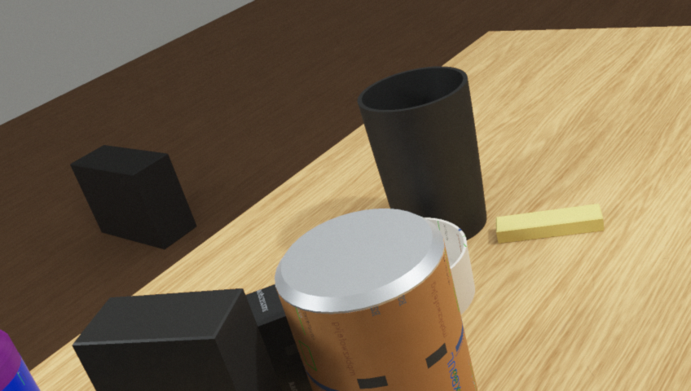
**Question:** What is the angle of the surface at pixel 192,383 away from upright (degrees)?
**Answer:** around 0°

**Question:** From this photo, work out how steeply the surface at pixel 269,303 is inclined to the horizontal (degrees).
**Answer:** around 0°

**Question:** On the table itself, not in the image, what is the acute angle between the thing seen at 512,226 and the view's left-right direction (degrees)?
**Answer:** around 9°

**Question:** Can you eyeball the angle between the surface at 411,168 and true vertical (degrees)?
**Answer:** around 3°

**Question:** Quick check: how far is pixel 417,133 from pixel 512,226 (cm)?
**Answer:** around 9.1 centimeters

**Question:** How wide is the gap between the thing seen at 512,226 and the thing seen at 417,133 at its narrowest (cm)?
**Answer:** around 1.0 centimeters

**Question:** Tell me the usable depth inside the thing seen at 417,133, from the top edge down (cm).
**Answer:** around 9.7 centimeters

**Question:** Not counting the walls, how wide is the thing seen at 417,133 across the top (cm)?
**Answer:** around 6.7 centimeters

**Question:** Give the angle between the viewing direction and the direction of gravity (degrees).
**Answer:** around 63°

